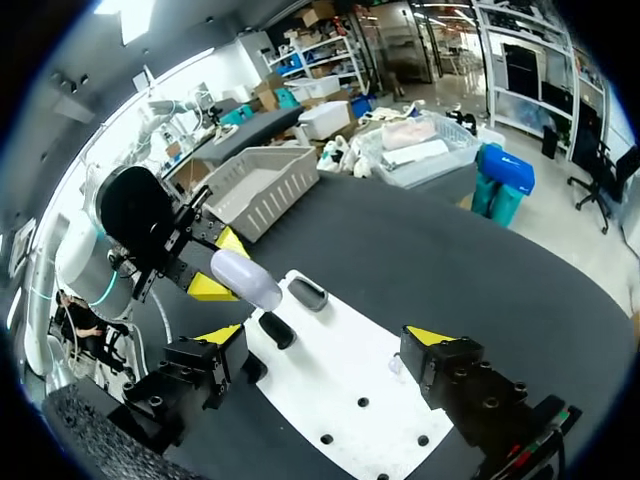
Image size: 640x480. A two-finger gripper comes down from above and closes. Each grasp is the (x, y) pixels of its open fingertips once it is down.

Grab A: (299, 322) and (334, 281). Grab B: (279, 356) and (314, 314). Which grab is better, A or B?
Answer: A

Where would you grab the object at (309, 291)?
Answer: [[299, 312], [324, 283]]

